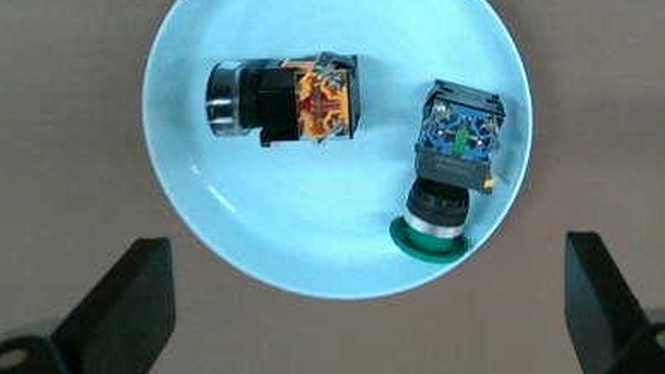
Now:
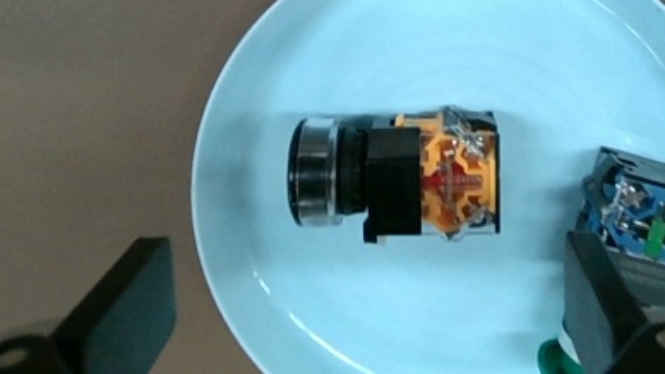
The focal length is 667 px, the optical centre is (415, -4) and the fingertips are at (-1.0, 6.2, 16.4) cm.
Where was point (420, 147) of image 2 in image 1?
[295, 81]
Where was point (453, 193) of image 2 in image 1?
[320, 112]
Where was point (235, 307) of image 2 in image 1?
[179, 194]
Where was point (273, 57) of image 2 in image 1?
[198, 18]
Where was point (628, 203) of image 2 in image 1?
[440, 117]
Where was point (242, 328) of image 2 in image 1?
[185, 208]
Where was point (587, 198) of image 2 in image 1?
[422, 115]
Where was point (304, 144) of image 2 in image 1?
[216, 81]
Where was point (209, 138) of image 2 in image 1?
[154, 76]
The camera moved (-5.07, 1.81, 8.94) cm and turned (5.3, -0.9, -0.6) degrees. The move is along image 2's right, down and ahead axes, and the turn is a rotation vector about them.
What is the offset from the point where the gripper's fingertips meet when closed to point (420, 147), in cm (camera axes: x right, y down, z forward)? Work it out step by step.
Same point in image 1: (295, 81)
Lens distortion: small
With the camera's turn undone = (295, 81) rotated by (-5.3, 0.9, 0.6) degrees = (303, 143)
Shift in x = 303 − 420 = -117 px
Pixels from centre = 303 − 415 = -112 px
Depth = (focal length × move right − pixels from centre × move ahead) ÷ shift = (667 × (-5.07) − (-112) × 8.94) ÷ (-117) = (-3381.69 − (-1001.28)) ÷ (-117) = -2380.41 ÷ (-117) = 20.3 cm
Right of the camera = (x − centre x) × depth ÷ focal length = (420 − 415) × 20.3 ÷ 667 = 0.2 cm
Down from the camera = (y − centre y) × depth ÷ focal length = (147 − (-4)) × 20.3 ÷ 667 = 4.6 cm
From the fingertips = (right, down, depth) − fingertips = (0.2, 4.6, 20.3) − (-1.0, 6.2, 16.4) = (1.2, -1.6, 3.9) cm
Is that point where the fingertips would close? no
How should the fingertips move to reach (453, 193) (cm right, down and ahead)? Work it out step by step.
Same point in image 1: (320, 112)
Lens distortion: small
With the camera's turn undone = (320, 112) rotated by (-5.3, 0.9, 0.6) degrees = (327, 175)
Shift in x = 327 − 453 = -126 px
Pixels from centre = 327 − 415 = -88 px
Depth = (focal length × move right − pixels from centre × move ahead) ÷ shift = (667 × (-5.07) − (-88) × 8.94) ÷ (-126) = (-3381.69 − (-786.72)) ÷ (-126) = -2594.97 ÷ (-126) = 20.6 cm
Right of the camera = (x − centre x) × depth ÷ focal length = (453 − 415) × 20.6 ÷ 667 = 1.2 cm
Down from the camera = (y − centre y) × depth ÷ focal length = (193 − (-4)) × 20.6 ÷ 667 = 6.1 cm
From the fingertips = (right, down, depth) − fingertips = (1.2, 6.1, 20.6) − (-1.0, 6.2, 16.4) = (2.2, -0.1, 4.2) cm
Is that point where the fingertips would close? no
